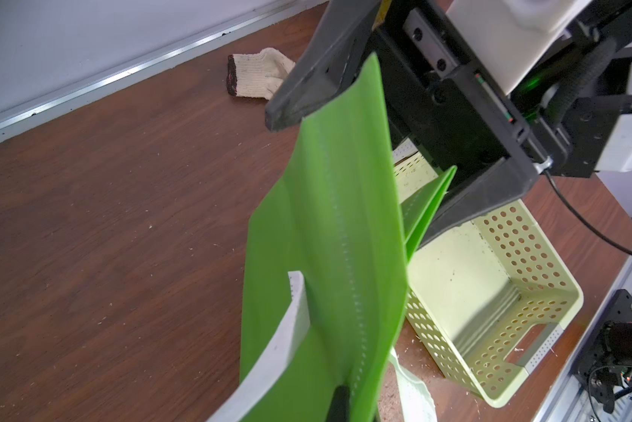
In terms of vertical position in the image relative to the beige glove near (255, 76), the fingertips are further down.
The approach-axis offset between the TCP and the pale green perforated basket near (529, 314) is 228 millimeters.
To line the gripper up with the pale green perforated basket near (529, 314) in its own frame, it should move 275 millimeters right and 167 millimeters down.
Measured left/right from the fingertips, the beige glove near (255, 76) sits 130 millimeters left.
